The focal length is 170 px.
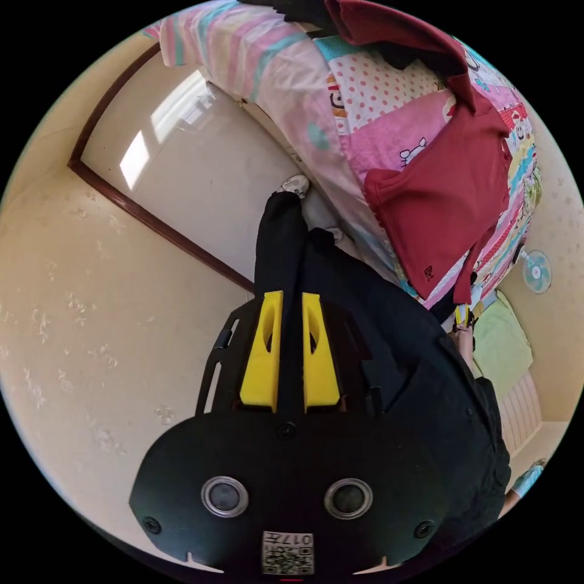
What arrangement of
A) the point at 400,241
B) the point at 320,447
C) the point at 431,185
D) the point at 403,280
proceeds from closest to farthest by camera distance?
the point at 320,447, the point at 431,185, the point at 400,241, the point at 403,280

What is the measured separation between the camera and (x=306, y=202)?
770 mm

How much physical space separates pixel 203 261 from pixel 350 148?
33.40 inches

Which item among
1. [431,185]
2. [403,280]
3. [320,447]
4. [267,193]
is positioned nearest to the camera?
[320,447]

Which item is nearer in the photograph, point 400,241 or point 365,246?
point 400,241

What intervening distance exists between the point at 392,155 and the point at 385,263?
0.385 metres

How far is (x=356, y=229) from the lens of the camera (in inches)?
20.60

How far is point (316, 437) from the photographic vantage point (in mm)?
45

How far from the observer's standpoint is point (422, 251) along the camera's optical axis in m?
0.349

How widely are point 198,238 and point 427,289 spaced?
104.7 cm

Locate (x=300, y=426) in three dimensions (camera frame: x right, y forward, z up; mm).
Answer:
(1, 48, -43)

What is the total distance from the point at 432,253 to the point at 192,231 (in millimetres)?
1008

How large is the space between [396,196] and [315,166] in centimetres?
22.3

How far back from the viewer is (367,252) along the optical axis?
61.3 centimetres

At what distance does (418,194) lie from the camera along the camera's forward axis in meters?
0.225

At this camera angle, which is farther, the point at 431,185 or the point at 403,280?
the point at 403,280

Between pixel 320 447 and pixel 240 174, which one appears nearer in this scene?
pixel 320 447

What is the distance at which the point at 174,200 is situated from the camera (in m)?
0.620

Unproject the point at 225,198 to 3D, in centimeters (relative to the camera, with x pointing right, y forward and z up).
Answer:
(-33.1, 69.3, 46.6)

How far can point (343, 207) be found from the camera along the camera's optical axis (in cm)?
46.2

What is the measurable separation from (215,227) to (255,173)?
13.21 inches

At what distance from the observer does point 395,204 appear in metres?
0.262

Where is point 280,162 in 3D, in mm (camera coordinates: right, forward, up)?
(-71, 624, 604)
